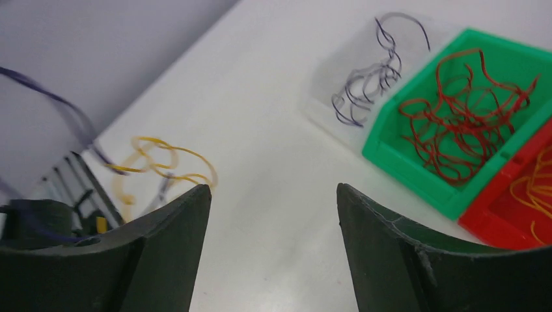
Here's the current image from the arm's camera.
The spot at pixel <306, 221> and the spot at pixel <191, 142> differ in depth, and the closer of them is the spot at pixel <306, 221>.
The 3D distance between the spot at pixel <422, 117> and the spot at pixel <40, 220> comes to 0.466 m.
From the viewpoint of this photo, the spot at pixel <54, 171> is 0.596 m away.
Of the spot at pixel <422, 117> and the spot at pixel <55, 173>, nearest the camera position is the spot at pixel <422, 117>.
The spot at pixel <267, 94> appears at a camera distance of 0.491 m.
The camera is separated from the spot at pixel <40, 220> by 0.325 m.
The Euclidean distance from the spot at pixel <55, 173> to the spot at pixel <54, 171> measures 0.008 m.
